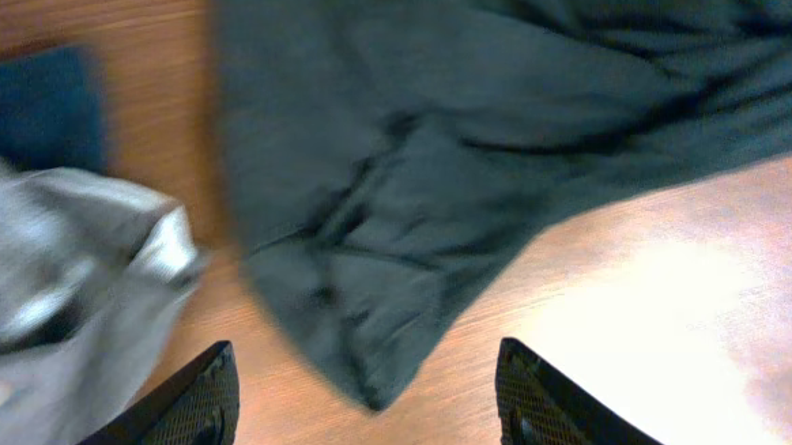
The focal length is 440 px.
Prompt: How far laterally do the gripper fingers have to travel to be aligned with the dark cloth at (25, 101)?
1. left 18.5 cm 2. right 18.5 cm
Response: 1. left 18.5 cm

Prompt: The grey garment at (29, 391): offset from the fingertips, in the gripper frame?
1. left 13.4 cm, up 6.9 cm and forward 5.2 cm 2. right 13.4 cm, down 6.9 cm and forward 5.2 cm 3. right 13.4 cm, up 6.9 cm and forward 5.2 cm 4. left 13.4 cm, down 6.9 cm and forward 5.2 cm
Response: 4. left 13.4 cm, down 6.9 cm and forward 5.2 cm

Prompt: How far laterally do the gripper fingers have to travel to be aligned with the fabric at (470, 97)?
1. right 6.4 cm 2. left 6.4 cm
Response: 1. right 6.4 cm

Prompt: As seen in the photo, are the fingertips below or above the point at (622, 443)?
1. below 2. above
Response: 2. above

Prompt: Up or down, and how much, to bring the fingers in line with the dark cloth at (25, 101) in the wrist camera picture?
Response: up 2.0 cm

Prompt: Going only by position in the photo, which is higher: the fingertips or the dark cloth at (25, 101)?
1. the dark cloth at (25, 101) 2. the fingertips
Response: 1. the dark cloth at (25, 101)

